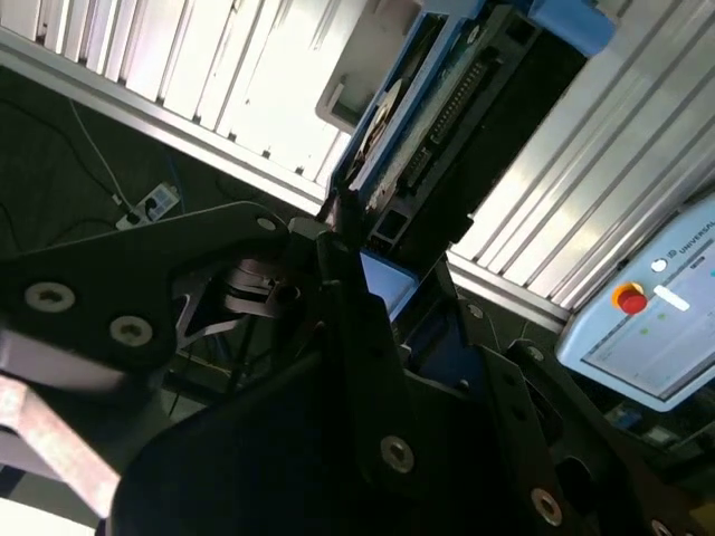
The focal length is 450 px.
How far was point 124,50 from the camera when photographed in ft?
1.419

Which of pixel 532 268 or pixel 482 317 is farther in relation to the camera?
pixel 532 268

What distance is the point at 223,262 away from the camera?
9.5 cm

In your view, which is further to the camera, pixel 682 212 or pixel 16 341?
pixel 682 212

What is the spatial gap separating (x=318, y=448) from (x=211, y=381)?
172.9 cm

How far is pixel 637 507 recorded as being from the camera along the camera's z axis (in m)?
0.082

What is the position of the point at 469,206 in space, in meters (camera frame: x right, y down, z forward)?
(0.029, -0.015, 0.114)

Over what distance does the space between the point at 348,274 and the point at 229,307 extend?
2.9 cm

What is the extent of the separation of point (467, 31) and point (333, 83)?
13.98 inches

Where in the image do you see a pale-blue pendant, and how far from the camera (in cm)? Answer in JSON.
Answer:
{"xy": [648, 324], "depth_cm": 55.5}

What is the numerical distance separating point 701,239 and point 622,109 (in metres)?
0.177

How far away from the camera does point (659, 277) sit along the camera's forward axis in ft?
1.699

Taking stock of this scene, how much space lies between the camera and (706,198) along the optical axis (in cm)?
47.4

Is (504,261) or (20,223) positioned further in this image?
(20,223)

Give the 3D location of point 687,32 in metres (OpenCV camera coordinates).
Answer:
(0.318, -0.223, 0.420)

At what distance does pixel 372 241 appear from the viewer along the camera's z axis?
121 millimetres

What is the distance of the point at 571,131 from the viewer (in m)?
0.468

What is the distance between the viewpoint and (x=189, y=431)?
61 mm
